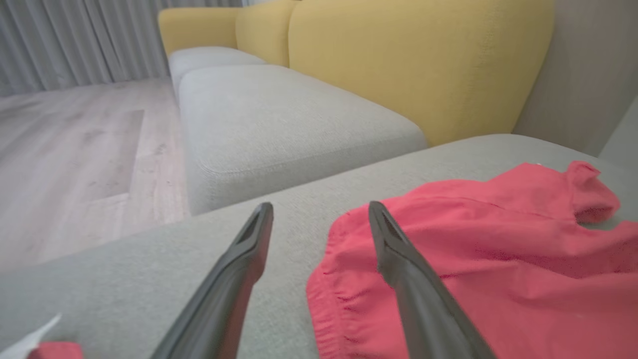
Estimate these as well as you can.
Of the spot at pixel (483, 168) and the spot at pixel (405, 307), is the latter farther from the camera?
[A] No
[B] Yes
A
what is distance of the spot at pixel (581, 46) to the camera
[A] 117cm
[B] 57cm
B
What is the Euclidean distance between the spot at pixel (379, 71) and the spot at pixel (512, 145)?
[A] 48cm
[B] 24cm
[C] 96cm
A
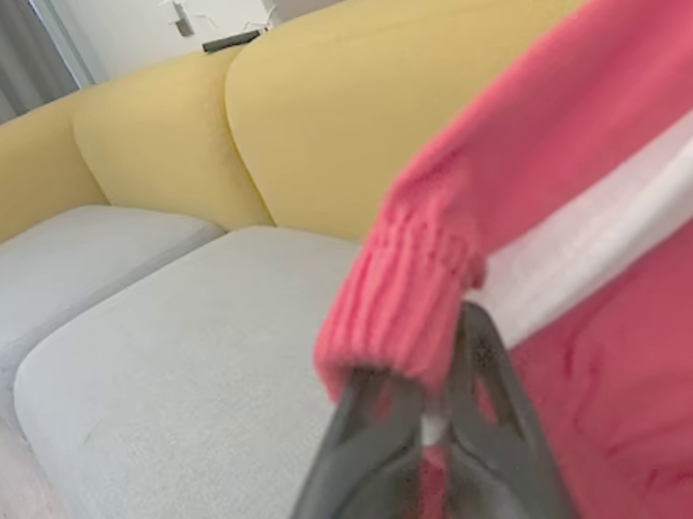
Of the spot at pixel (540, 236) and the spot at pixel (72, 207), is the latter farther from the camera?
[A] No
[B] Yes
B
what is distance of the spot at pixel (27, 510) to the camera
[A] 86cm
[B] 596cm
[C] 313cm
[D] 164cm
D
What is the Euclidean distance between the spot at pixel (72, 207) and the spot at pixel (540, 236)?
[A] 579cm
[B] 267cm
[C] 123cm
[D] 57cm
B
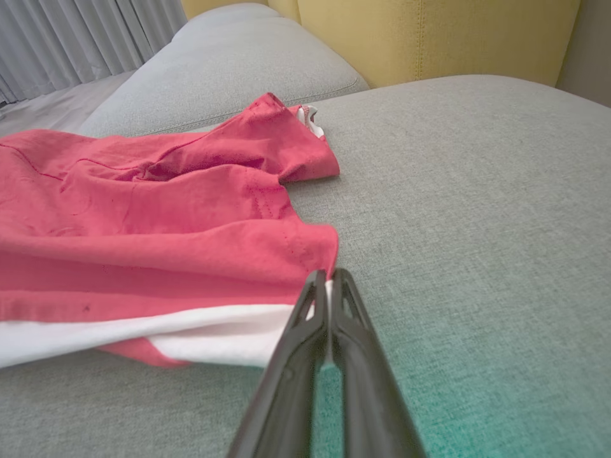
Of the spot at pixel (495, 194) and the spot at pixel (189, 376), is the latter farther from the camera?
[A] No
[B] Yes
A
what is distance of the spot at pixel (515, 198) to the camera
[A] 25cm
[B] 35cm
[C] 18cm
C
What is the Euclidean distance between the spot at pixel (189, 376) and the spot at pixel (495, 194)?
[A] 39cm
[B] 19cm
B
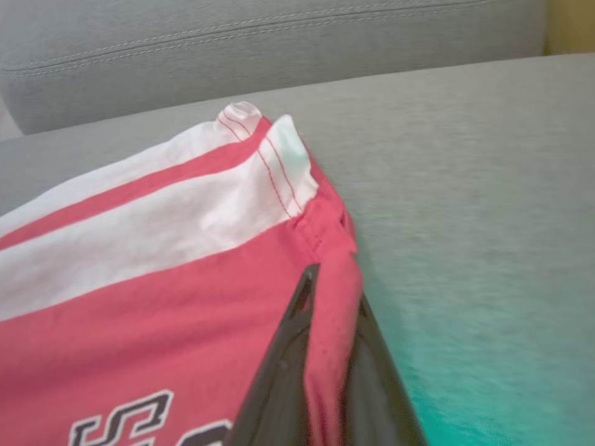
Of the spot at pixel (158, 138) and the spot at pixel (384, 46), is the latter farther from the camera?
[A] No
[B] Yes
B
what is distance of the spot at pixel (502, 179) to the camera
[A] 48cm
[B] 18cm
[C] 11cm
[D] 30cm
C
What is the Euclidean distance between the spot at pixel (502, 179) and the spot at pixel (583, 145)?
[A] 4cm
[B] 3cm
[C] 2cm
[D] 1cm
A
